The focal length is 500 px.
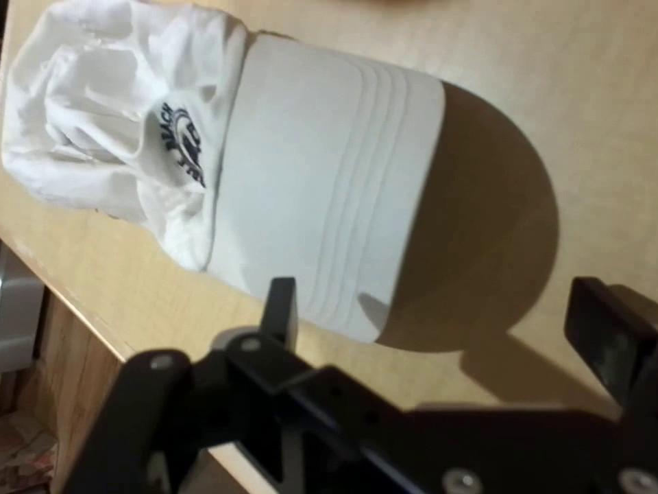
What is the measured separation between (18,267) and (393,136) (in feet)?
6.933

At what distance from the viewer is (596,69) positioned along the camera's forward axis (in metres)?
0.161

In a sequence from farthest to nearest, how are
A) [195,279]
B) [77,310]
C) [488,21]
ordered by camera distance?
1. [77,310]
2. [195,279]
3. [488,21]

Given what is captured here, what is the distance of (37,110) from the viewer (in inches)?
11.17

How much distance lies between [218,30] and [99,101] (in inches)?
3.50

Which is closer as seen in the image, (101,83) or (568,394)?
(568,394)

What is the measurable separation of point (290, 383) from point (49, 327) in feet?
7.467

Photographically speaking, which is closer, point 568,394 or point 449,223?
point 568,394

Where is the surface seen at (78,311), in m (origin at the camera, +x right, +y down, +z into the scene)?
(-0.180, 0.047, 0.367)

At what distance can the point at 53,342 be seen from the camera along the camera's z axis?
80.11 inches

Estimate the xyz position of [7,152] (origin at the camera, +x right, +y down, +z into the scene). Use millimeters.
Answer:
(-187, -55, 299)

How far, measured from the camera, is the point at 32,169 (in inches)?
10.69

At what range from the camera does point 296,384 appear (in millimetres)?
94

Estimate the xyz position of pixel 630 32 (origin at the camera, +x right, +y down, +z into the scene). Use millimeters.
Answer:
(95, -67, 156)

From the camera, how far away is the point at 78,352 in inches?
75.44

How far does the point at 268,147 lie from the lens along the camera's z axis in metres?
0.175

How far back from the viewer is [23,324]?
2.000m

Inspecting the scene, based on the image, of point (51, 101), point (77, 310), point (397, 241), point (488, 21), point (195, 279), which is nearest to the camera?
point (397, 241)

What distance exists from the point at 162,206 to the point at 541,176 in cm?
17.0

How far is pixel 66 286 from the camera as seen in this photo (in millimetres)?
377

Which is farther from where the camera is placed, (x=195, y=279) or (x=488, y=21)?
(x=195, y=279)

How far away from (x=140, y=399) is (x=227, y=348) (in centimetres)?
2.4

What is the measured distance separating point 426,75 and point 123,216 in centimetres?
18.4
